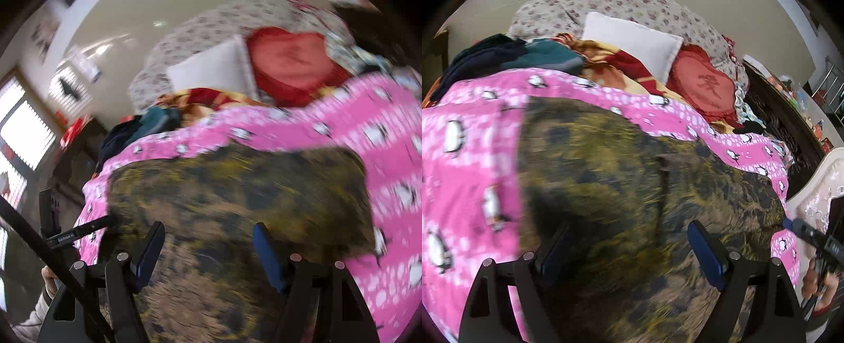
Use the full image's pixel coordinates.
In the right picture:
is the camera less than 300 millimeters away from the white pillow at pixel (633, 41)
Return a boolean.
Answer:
false
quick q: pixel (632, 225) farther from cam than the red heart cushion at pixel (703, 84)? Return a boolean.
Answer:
false
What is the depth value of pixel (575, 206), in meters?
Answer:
~0.134 meters
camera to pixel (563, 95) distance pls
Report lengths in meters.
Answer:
~0.262 meters
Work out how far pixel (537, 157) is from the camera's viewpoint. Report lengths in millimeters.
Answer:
~128 millimeters
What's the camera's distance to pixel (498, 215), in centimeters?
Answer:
~11.2 centimeters
